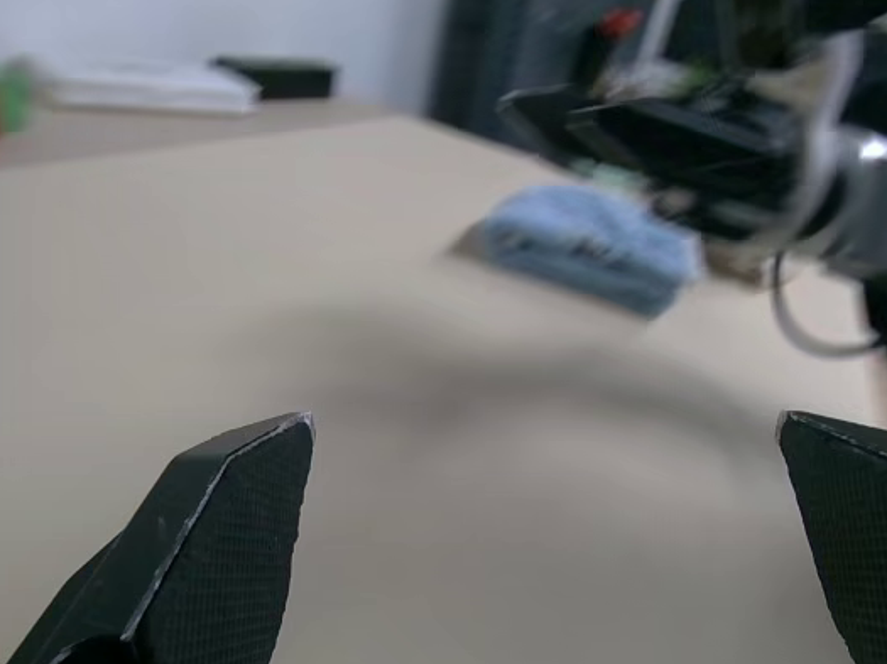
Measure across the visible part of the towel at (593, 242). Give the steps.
True size ~ 15.4 cm
Opposite edges: (496, 209), (696, 278)
Size in pixels = sqrt((696 - 496)**2 + (278 - 209)**2) = 212 px
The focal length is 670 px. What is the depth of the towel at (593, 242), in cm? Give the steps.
Distance from the camera = focal length * true size / size in pixels = 670 * 15.4 / 212 = 48.7 cm
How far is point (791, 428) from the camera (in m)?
0.096
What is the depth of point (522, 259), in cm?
49.7
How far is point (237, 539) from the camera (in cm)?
7.5
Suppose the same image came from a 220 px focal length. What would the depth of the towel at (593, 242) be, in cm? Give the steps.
Distance from the camera = focal length * true size / size in pixels = 220 * 15.4 / 212 = 16.0 cm
